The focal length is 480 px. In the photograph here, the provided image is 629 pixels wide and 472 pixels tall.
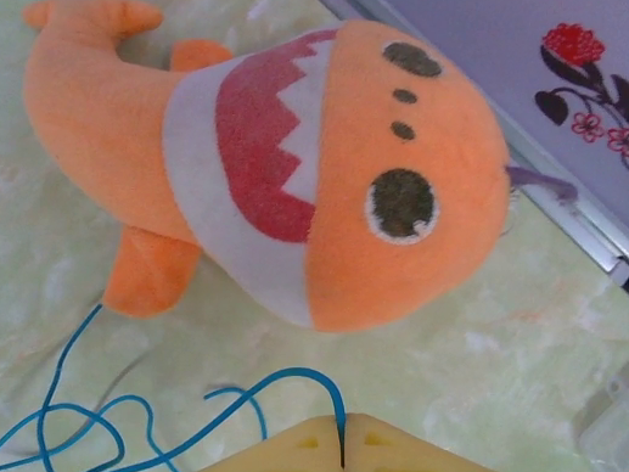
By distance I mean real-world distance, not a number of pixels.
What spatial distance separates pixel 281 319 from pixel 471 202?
10.7 cm

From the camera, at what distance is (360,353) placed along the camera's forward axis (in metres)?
0.219

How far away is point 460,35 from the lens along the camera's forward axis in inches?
11.74

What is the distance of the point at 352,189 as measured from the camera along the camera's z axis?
0.141 metres

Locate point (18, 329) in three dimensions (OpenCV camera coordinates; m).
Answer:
(-0.128, 0.041, 0.208)

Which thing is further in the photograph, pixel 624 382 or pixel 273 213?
pixel 624 382

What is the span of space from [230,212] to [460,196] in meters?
0.072

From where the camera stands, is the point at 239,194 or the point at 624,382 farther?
the point at 624,382

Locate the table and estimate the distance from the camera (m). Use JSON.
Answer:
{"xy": [26, 267], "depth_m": 0.214}

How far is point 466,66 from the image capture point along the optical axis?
309 millimetres

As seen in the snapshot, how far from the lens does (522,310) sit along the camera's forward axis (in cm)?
23.1

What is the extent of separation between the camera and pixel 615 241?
0.874 ft

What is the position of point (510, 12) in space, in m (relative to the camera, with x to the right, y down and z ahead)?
(0.108, -0.123, 0.260)

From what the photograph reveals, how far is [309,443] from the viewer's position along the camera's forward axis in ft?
0.258

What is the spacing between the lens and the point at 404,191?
142 mm

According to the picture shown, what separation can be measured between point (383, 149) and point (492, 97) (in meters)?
0.204

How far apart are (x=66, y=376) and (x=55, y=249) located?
56 mm

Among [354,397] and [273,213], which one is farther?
[354,397]
